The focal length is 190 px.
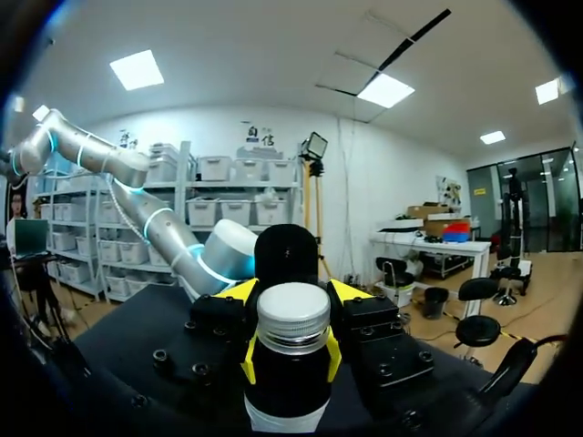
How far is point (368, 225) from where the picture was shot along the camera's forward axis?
2504 millimetres

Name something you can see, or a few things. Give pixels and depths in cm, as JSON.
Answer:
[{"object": "metal cap", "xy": [294, 314], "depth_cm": 8.2}]

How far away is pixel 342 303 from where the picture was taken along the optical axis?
84 mm

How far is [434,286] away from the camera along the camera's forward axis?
1.967 meters

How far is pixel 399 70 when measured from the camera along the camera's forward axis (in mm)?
1403

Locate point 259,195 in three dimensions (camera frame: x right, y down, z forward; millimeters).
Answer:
(-340, -215, 1706)

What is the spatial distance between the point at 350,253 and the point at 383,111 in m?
2.101

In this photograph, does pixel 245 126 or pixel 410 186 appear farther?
pixel 410 186

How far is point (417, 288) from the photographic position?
1.981m

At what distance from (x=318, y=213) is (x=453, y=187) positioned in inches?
133.65

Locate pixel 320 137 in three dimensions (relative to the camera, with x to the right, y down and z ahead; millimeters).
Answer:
(218, -765, 1671)

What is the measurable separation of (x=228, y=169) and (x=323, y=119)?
1.571m

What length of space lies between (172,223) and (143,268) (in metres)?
1.603

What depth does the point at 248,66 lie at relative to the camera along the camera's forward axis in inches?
58.95

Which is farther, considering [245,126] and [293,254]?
[245,126]

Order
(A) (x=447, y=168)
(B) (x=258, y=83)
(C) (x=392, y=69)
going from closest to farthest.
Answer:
(C) (x=392, y=69), (B) (x=258, y=83), (A) (x=447, y=168)

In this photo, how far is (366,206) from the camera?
2510mm

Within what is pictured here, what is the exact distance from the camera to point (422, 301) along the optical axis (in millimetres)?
1642
